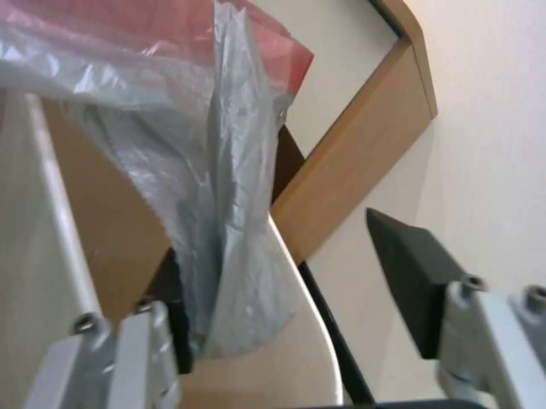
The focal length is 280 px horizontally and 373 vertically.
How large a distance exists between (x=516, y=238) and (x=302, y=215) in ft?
1.317

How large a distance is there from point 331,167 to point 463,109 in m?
0.345

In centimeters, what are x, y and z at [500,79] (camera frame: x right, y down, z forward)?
(42.9, -18.0, 51.5)

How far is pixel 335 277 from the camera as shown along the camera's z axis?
2.327 feet

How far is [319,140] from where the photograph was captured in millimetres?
358

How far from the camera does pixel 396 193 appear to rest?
621 millimetres

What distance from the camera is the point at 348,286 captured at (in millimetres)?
689

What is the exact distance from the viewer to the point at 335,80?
1.124 ft

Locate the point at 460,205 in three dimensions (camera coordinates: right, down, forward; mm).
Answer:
(379, -1, 553)

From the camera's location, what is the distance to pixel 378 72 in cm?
31.5

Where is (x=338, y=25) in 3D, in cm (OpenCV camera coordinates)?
(8.0, -16.7, 33.7)

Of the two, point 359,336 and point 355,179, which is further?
point 359,336

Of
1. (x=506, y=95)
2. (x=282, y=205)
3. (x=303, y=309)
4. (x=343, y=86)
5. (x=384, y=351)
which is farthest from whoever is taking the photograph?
(x=384, y=351)

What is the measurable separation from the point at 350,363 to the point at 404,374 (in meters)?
0.125

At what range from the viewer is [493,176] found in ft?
1.713

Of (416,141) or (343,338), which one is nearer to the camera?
(416,141)

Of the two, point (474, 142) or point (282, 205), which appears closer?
point (282, 205)

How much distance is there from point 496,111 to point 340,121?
390 millimetres

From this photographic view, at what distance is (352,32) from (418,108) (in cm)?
20.2

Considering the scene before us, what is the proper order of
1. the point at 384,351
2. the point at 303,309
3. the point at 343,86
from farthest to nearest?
the point at 384,351 > the point at 343,86 > the point at 303,309

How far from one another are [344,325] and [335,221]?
0.202 metres

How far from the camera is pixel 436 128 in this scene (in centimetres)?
57.6

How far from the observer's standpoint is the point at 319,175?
39.8 cm
